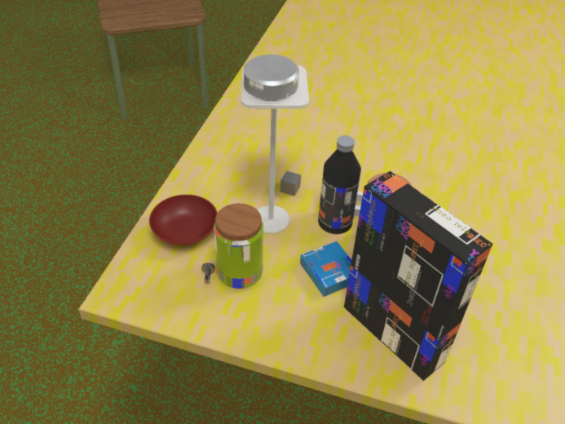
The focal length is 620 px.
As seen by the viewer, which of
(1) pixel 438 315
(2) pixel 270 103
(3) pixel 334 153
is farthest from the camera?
(3) pixel 334 153

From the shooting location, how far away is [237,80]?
1.532 m

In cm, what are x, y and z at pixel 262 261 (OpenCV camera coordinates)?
(-3.5, 8.4, 106.2)

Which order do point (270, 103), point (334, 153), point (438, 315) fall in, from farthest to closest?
point (334, 153) → point (270, 103) → point (438, 315)

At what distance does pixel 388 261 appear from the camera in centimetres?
89.0

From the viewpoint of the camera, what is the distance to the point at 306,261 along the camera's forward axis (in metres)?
1.090

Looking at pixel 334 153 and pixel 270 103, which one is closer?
pixel 270 103

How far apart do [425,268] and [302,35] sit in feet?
3.411

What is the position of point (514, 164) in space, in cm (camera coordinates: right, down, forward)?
(49.7, -10.2, 133.5)

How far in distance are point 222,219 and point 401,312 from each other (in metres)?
0.315

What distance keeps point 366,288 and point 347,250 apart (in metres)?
0.182

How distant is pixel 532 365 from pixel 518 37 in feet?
3.489

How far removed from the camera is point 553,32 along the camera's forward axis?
5.742ft

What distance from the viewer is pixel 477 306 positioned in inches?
41.89

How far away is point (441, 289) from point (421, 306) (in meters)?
0.063

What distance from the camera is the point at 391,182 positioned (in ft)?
2.828

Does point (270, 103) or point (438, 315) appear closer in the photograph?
point (438, 315)

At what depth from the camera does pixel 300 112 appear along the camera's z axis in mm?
1445

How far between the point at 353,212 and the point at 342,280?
0.152 metres

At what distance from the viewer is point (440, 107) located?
1.476 metres

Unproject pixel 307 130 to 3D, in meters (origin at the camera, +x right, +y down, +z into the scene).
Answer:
(0.057, -0.185, 1.398)

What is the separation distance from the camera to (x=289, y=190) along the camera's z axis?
1.238m
